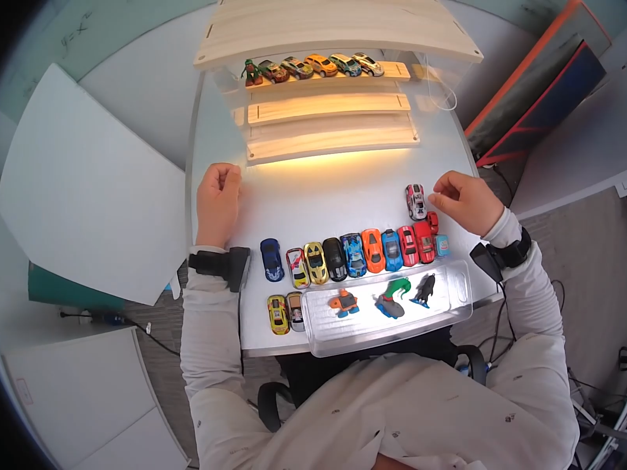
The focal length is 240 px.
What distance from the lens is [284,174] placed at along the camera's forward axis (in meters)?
0.416

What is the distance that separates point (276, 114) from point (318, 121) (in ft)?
0.265

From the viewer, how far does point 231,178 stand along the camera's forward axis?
0.350m

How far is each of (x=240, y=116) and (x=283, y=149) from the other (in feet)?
0.331

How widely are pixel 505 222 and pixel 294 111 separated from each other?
374mm

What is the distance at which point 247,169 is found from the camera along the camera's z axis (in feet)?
1.370

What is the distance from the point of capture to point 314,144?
0.409 meters

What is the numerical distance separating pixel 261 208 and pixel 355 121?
23.6 cm

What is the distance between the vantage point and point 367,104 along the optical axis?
0.372 metres

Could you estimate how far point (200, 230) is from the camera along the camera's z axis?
348 millimetres

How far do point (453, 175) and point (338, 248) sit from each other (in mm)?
215

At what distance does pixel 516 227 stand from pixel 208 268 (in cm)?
44.9

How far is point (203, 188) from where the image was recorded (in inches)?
13.45

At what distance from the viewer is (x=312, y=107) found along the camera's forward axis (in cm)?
37.4

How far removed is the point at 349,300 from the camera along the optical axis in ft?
1.203

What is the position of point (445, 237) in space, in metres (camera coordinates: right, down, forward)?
(0.220, 0.004, 0.359)

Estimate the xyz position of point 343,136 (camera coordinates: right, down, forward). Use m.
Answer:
(0.053, -0.178, 0.408)

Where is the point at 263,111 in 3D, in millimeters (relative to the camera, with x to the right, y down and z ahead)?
(-92, -213, 375)
